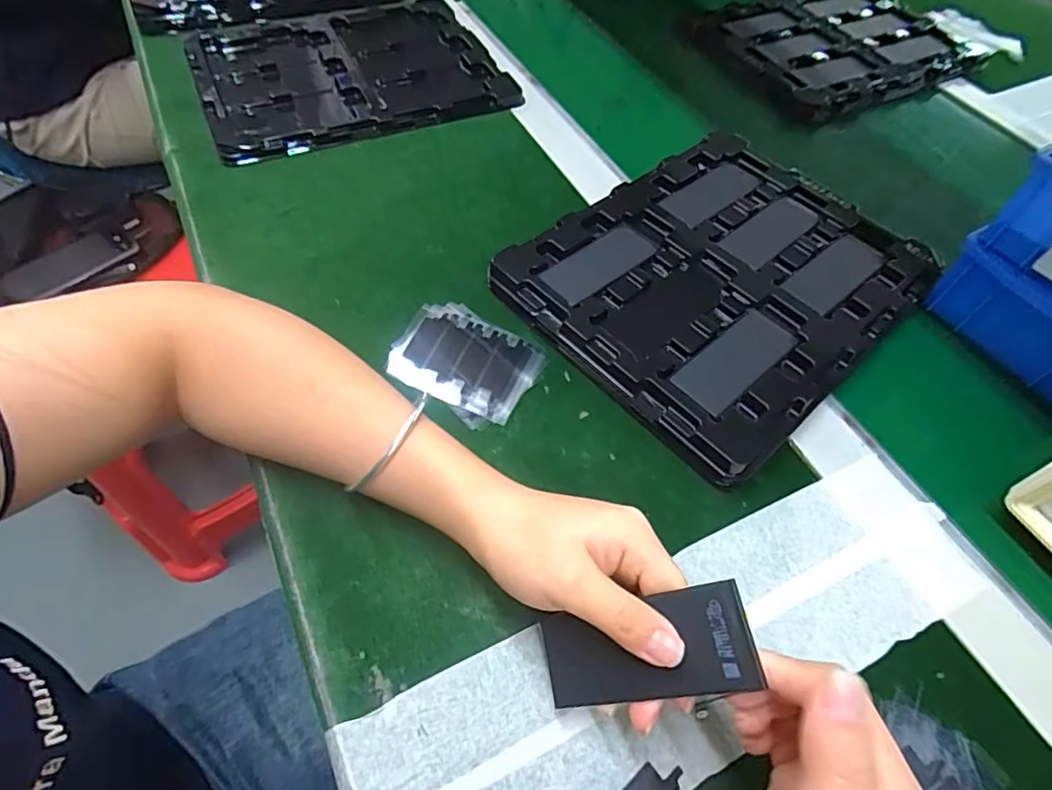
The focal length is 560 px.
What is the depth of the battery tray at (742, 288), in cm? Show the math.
Opposite edges: (511, 245), (762, 466)
Real size ≈ 24.6 cm
Size in pixels = √((762 − 511)² + (466 − 245)²) = 334 px
Distance from the camera = focal length × real size ÷ size in pixels = 560 × 24.6 ÷ 334 = 41.2 cm
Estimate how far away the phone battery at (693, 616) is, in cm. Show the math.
Opposite edges: (548, 673), (752, 633)
Real size ≈ 8.7 cm
Size in pixels = √((752 − 548)² + (673 − 633)²) = 208 px
Distance from the camera = focal length × real size ÷ size in pixels = 560 × 8.7 ÷ 208 = 23.4 cm
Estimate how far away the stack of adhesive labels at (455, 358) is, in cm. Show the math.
Opposite edges: (407, 327), (519, 400)
Real size ≈ 8.9 cm
Size in pixels = √((519 − 407)² + (400 − 327)²) = 134 px
Distance from the camera = focal length × real size ÷ size in pixels = 560 × 8.9 ÷ 134 = 37.2 cm
